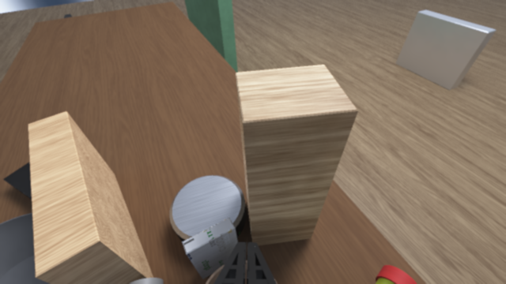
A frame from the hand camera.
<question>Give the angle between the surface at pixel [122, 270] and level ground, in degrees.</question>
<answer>90°</answer>
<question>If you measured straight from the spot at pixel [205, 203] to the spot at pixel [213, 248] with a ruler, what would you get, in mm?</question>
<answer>65 millimetres</answer>
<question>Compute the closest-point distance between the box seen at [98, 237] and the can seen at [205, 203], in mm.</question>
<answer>38 millimetres</answer>
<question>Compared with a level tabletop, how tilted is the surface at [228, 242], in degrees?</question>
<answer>90°</answer>
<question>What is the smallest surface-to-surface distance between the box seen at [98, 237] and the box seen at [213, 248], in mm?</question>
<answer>43 millimetres</answer>
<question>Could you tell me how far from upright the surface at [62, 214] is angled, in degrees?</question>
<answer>90°</answer>
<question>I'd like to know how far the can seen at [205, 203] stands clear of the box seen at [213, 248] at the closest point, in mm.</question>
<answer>4 millimetres</answer>
